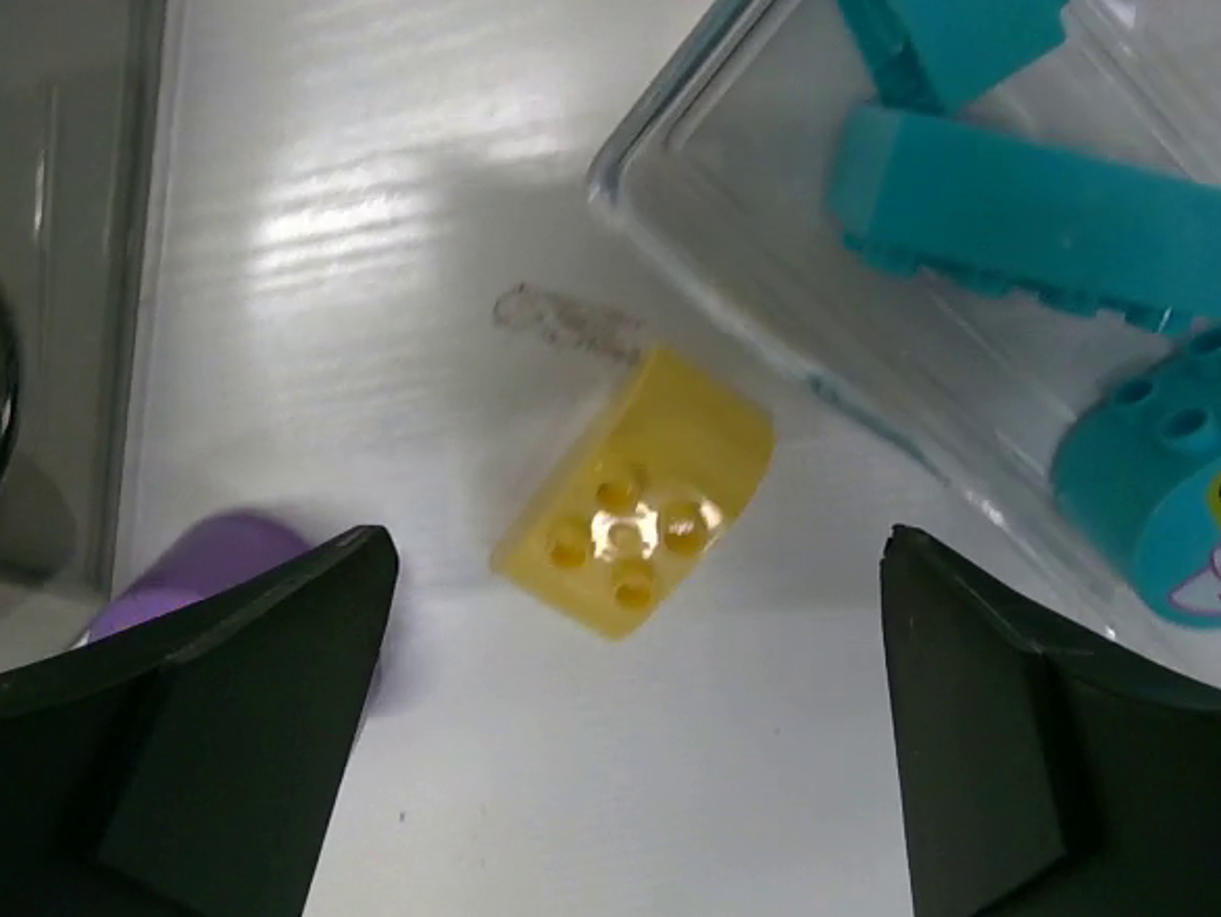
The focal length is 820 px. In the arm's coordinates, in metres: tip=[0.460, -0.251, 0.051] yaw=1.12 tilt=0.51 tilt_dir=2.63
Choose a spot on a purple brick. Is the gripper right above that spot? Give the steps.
Purple brick: at (196, 565)
Spot straight below the gripper: (611, 523)
Offset right in the image ≈ -0.083 m
Offset up in the image ≈ -0.009 m
Image right, in the arm's axes = (cos(yaw), sin(yaw)) = (cos(1.12), sin(1.12)) = (0.436, 0.900)
Image up, in the arm's axes = (-sin(yaw), cos(yaw)) = (-0.900, 0.436)
Move = offset right × image right + offset up × image up = -0.083 × (0.436, 0.900) + (-0.009) × (-0.900, 0.436) = (-0.028, -0.079) m
Goal = tip + move = (0.460, -0.251) + (-0.028, -0.079) = (0.432, -0.330) m
Length of the move = √((-0.028)² + (-0.079)²) = 0.084 m
Lined up (within 0.02 m)? 0.084 ≥ 0.02, so no
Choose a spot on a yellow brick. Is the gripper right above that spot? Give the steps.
Yellow brick: at (632, 490)
Spot straight below the gripper: (611, 523)
Offset right in the image ≈ 0.004 m
Offset up in the image ≈ 0.008 m
Image right, in the arm's axes = (cos(yaw), sin(yaw)) = (cos(1.12), sin(1.12)) = (0.436, 0.900)
Image up, in the arm's axes = (-sin(yaw), cos(yaw)) = (-0.900, 0.436)
Move = offset right × image right + offset up × image up = 0.004 × (0.436, 0.900) + 0.008 × (-0.900, 0.436) = (-0.005, 0.007) m
Goal = tip + move = (0.460, -0.251) + (-0.005, 0.007) = (0.455, -0.244) m
Length of the move = √((-0.005)² + 0.007²) = 0.009 m
Lined up (within 0.02 m)? 0.009 < 0.02, so yes
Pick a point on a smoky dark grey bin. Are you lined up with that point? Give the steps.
Smoky dark grey bin: at (61, 201)
Spot straight below the gripper: (611, 523)
Offset right in the image ≈ -0.104 m
Offset up in the image ≈ 0.059 m
Image right, in the arm's axes = (cos(yaw), sin(yaw)) = (cos(1.12), sin(1.12)) = (0.436, 0.900)
Image up, in the arm's axes = (-sin(yaw), cos(yaw)) = (-0.900, 0.436)
Move = offset right × image right + offset up × image up = -0.104 × (0.436, 0.900) + 0.059 × (-0.900, 0.436) = (-0.098, -0.068) m
Goal = tip + move = (0.460, -0.251) + (-0.098, -0.068) = (0.362, -0.319) m
Length of the move = √((-0.098)² + (-0.068)²) = 0.119 m
Lined up (within 0.02 m)? 0.119 ≥ 0.02, so no
